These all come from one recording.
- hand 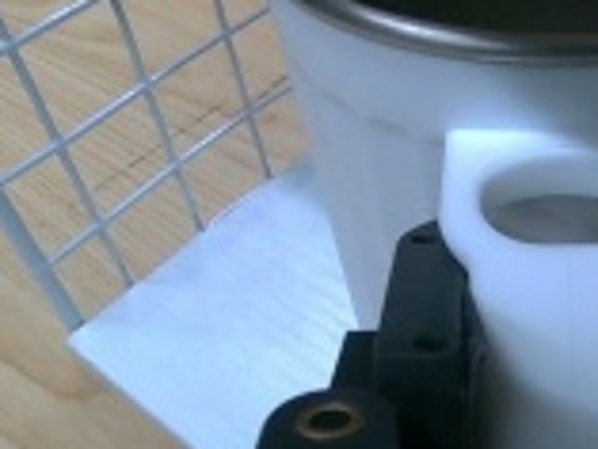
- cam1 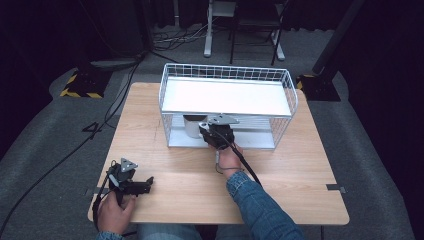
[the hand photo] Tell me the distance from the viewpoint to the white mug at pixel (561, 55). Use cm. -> 7.1
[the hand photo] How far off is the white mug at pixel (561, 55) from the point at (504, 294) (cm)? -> 2.2
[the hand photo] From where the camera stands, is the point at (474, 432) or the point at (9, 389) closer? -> point at (474, 432)
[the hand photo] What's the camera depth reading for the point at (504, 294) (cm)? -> 7.1
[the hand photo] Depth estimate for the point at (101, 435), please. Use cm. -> 21.7
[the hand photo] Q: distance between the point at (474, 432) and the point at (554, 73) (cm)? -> 3.3
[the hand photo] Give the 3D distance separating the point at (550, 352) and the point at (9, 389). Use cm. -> 19.1
